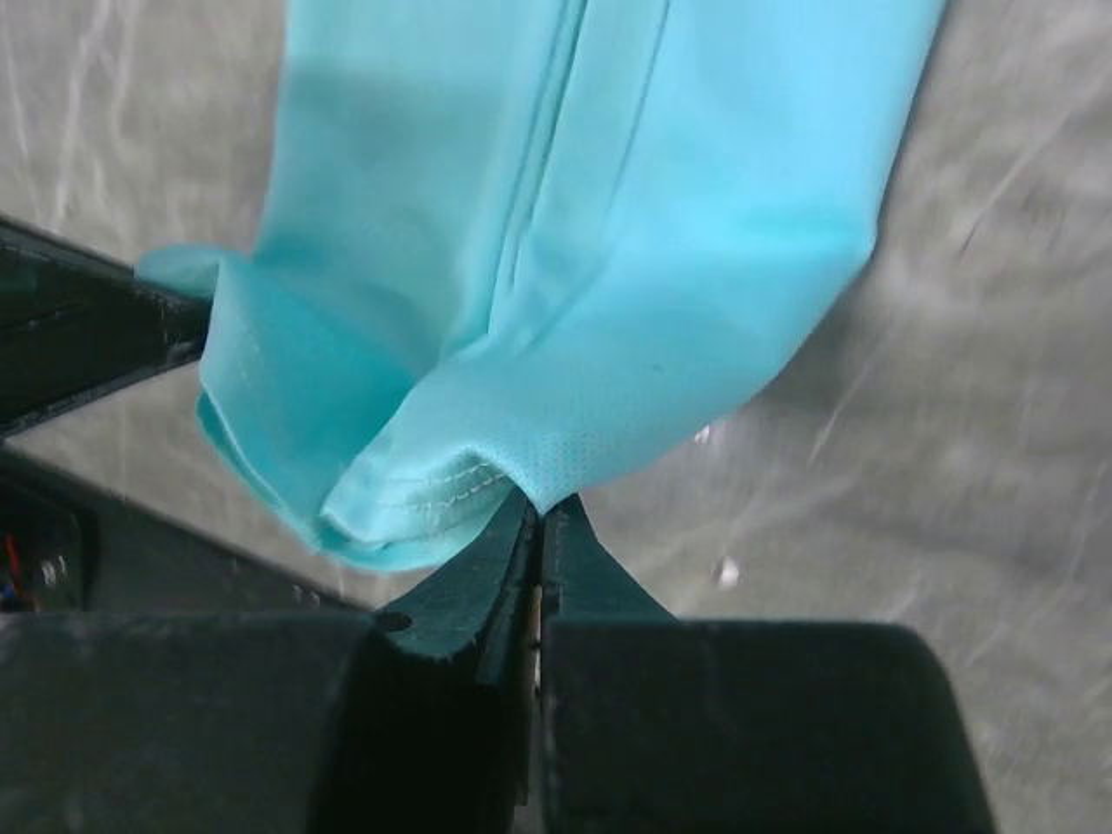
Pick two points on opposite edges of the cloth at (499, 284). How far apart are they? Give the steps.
Physical span ~ 19.5 cm
Edges: (169, 284), (845, 284)
Span in the image = 845 - 169 = 676 px
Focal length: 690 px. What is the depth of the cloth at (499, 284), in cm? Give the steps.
Distance = focal length * physical span / span in the image = 690 * 19.5 / 676 = 19.9 cm
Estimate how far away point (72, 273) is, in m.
0.181
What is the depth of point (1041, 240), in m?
0.176
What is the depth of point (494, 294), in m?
0.233
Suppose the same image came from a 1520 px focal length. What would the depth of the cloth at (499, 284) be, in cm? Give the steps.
Distance = focal length * physical span / span in the image = 1520 * 19.5 / 676 = 43.8 cm
